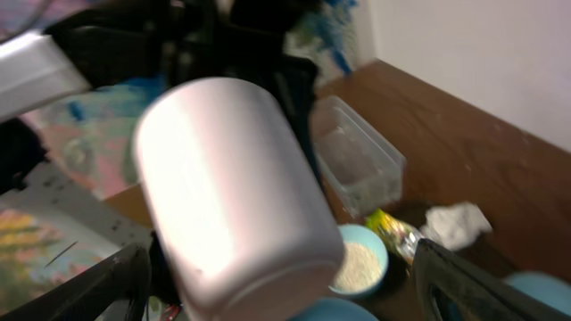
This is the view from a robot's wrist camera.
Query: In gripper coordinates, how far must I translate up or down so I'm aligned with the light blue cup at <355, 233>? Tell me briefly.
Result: It's 25.4 centimetres down in the gripper's frame.
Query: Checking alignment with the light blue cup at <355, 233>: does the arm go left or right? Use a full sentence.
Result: The light blue cup at <355, 233> is positioned to the gripper's right.
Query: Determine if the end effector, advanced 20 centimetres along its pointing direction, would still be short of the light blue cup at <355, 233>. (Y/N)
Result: Y
